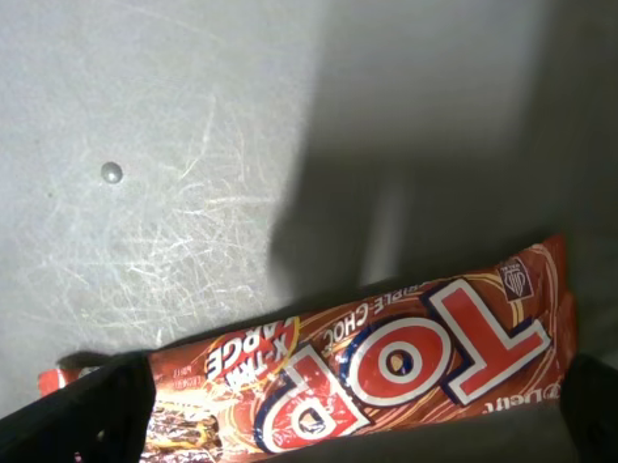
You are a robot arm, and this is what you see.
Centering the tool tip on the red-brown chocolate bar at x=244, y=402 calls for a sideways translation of 33 mm to the left.
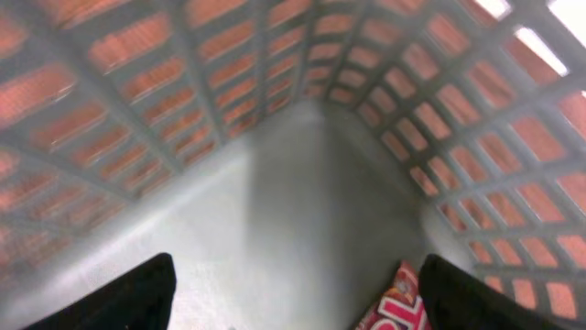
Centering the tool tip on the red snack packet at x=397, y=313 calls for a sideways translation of 77 mm to the right.
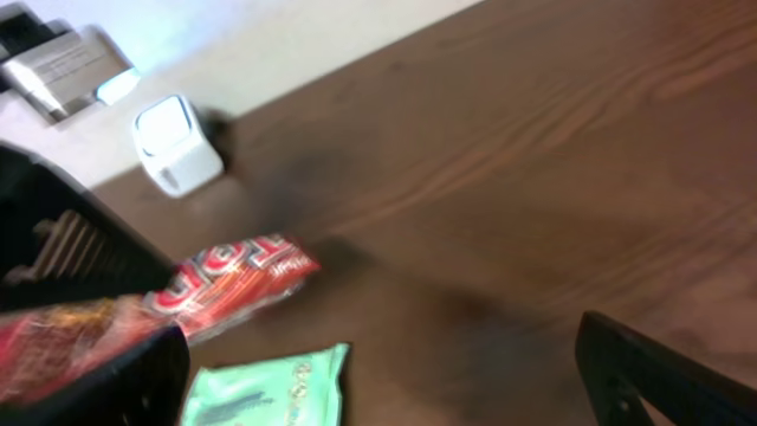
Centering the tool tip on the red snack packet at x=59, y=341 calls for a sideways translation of 146 mm to the left.
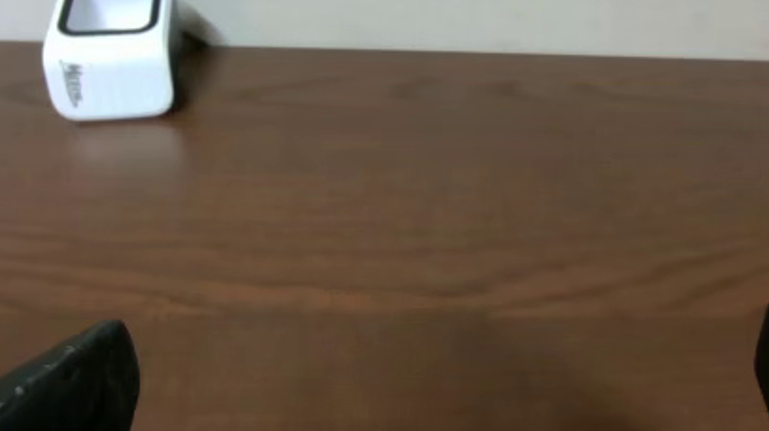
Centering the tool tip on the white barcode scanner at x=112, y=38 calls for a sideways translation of 242 mm to the left.
